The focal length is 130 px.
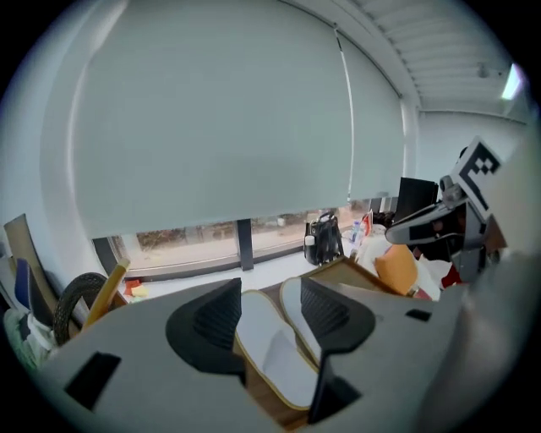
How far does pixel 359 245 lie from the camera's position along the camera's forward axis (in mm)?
1023

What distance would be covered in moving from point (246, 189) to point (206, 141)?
0.915ft

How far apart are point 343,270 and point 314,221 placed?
0.477 m

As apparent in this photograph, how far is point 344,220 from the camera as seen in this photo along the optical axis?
1504mm

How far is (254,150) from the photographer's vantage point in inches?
22.17

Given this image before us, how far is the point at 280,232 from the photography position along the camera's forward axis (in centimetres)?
116.8

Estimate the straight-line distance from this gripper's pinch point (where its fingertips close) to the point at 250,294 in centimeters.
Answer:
23.2

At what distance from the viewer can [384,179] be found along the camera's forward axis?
3.979 ft

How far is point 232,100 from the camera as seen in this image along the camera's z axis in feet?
1.472

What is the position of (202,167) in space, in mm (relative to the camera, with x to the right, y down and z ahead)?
(-291, -213, 493)

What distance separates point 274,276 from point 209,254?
0.480 metres

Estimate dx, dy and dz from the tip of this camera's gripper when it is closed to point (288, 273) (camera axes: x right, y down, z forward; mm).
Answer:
(114, 323, 680)

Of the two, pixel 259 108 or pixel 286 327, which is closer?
pixel 286 327

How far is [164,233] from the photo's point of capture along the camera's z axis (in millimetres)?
755

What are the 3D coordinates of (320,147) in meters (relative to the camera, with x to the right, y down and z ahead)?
(0.314, -0.426, 0.704)

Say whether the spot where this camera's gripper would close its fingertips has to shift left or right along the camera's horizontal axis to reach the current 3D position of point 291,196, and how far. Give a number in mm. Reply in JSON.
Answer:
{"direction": "right", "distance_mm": 112}

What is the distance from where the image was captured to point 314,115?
62.9 cm

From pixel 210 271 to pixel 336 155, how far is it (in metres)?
1.160

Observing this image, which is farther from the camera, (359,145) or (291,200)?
(359,145)

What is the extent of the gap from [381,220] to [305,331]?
1668mm

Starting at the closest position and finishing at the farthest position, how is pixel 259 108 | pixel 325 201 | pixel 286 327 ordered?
pixel 286 327 < pixel 259 108 < pixel 325 201

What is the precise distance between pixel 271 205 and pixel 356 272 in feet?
1.612

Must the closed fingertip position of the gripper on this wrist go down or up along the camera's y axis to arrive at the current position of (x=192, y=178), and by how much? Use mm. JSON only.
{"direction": "up", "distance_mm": 215}

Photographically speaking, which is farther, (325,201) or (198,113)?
(325,201)

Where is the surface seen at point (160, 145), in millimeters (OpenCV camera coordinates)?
(-458, -298, 392)

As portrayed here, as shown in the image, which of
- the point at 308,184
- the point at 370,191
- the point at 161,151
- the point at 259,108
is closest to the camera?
the point at 161,151

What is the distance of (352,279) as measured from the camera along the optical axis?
343 millimetres
